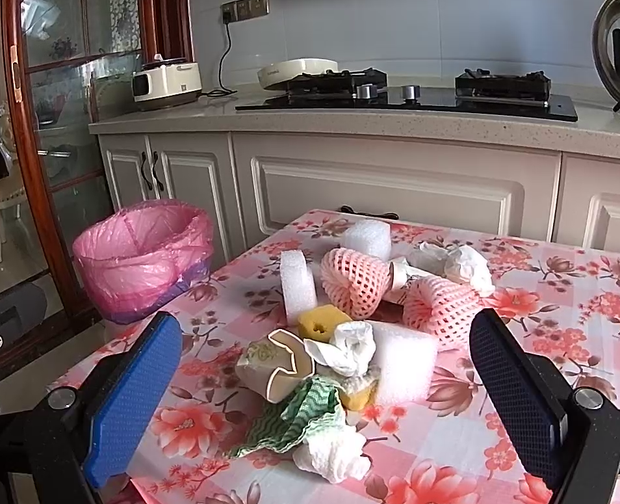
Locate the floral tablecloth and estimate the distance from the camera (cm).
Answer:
(617, 367), 33.6 cm

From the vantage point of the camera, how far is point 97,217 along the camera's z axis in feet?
5.33

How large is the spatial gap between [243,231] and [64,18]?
1238mm

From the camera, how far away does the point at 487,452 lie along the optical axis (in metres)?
0.29

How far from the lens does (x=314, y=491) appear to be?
0.29 metres

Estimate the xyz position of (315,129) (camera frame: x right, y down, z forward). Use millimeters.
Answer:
(10, -243, 777)

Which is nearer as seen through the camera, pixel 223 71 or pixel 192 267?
pixel 192 267

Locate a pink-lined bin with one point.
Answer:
(142, 255)

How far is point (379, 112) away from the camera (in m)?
0.69

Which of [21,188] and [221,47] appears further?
[21,188]

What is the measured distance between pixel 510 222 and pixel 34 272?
8.120ft

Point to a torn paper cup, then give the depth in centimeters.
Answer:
(279, 363), 37.7 centimeters

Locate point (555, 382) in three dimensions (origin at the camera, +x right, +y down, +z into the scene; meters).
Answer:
(0.059, 0.034, 0.082)

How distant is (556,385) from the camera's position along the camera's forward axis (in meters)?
0.08

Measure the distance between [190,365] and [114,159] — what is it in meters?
1.17

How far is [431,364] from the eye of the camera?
362 millimetres

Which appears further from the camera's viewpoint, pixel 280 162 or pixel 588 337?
pixel 280 162

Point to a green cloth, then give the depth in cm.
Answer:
(305, 415), 28.9 cm

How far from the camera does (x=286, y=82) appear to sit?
1037 millimetres

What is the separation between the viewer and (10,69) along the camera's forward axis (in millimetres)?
1074

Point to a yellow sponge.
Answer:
(324, 321)

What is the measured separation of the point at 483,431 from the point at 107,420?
337 millimetres
